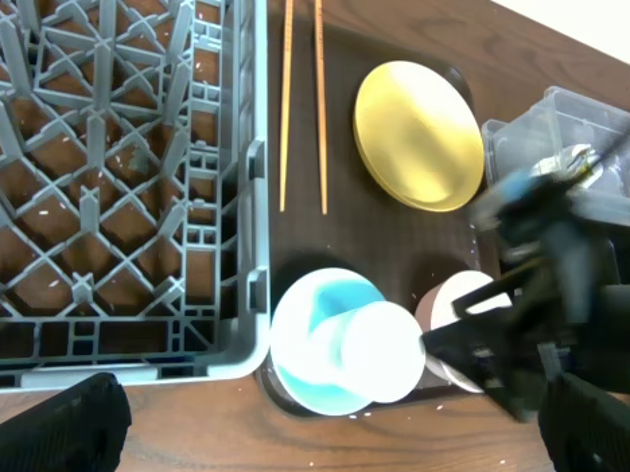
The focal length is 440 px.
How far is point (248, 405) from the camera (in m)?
0.37
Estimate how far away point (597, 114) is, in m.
0.57
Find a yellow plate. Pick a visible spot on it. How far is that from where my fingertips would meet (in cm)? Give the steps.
Where the fingertips would meet: pixel (323, 397), depth ~ 9.5 cm
Yellow plate: pixel (419, 140), depth ~ 51.7 cm
Ahead = object depth - fingertip depth = 51.7 - 9.5 = 42.2 cm
Right of the fingertips ~ 10.9 cm
Down from the fingertips ~ -15.5 cm
Total distance = sqrt(ahead**2 + right**2 + down**2) = sqrt(42.2**2 + 10.9**2 + (-15.5)**2) = 46.3 cm
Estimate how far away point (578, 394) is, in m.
0.08
